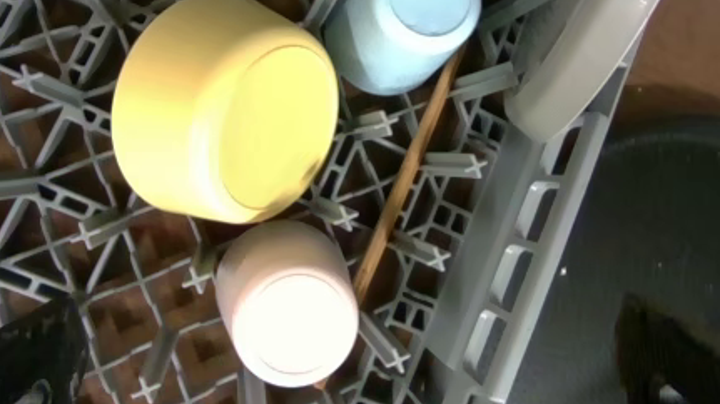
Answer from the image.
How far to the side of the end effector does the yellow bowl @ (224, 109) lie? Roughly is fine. Maybe 0.05 m to the left.
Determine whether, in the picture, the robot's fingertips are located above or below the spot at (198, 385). The robot's fingertips appear above the spot at (198, 385) in the picture.
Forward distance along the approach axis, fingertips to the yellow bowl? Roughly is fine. 0.14 m.
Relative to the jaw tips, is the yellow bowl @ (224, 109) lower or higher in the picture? The yellow bowl @ (224, 109) is higher in the picture.
